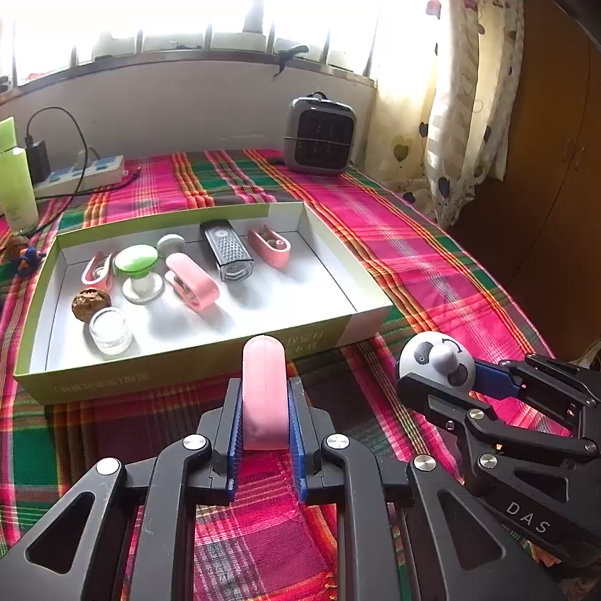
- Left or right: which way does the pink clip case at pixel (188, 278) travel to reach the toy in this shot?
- right
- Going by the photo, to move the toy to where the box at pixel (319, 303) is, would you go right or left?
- left
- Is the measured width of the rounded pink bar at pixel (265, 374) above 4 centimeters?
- no
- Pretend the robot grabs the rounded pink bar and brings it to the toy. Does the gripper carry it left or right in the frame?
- right
